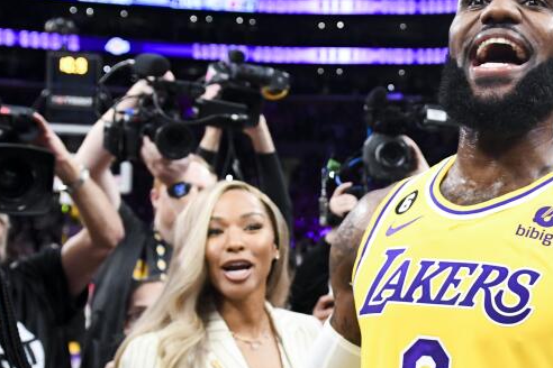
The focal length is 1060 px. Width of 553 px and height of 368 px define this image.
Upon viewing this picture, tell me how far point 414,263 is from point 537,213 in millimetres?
238

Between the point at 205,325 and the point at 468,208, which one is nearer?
the point at 468,208

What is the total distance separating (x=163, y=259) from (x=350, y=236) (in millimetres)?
2312

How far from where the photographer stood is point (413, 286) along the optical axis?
1.85 meters

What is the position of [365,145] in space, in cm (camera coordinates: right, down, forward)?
(32, -14, 377)

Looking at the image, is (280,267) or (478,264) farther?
(280,267)

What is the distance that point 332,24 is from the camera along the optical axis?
1286 inches

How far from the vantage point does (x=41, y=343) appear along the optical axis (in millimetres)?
3340

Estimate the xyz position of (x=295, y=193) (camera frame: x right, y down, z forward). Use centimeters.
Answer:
(53, 27, 2981)

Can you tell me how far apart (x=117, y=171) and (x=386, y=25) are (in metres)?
27.3

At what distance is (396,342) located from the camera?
184 centimetres

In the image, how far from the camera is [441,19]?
3231cm

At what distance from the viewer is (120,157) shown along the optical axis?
13.1ft

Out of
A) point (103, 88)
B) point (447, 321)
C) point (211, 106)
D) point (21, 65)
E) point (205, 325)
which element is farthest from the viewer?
point (21, 65)

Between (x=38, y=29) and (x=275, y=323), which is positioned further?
(x=38, y=29)

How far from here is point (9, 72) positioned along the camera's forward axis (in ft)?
96.8

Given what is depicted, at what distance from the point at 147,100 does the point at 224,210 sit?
96cm

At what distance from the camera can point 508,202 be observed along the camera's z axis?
6.16 feet

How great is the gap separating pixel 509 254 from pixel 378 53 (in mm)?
31133

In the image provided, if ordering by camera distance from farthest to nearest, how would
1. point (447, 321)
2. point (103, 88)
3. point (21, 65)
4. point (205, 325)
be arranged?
point (21, 65), point (103, 88), point (205, 325), point (447, 321)

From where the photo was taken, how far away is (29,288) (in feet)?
11.3

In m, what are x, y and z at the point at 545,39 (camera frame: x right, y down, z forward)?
(0.52, -0.28, 2.03)

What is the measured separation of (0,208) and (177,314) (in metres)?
0.61
